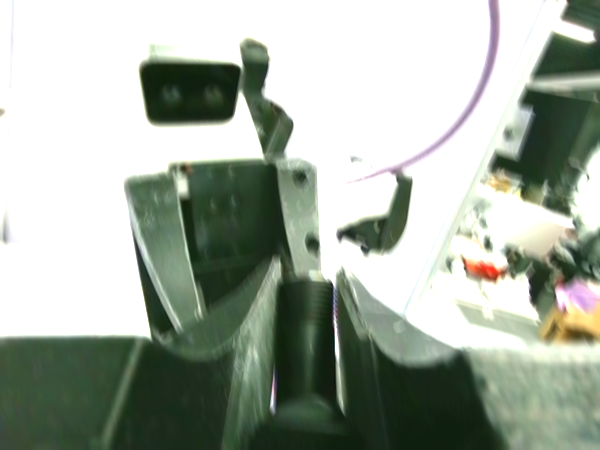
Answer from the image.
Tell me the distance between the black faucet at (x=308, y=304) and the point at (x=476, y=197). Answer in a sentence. It's about 106 centimetres.
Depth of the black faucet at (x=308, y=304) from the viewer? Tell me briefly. 12 centimetres.
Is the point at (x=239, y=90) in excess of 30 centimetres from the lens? No
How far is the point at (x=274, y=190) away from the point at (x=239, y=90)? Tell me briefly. Straight line: 5 centimetres.
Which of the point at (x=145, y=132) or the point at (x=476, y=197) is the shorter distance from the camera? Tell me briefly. Going with the point at (x=145, y=132).
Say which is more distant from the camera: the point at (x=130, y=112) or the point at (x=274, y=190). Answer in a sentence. The point at (x=130, y=112) is the more distant one.
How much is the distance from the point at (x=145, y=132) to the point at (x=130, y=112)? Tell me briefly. About 72 centimetres apart.
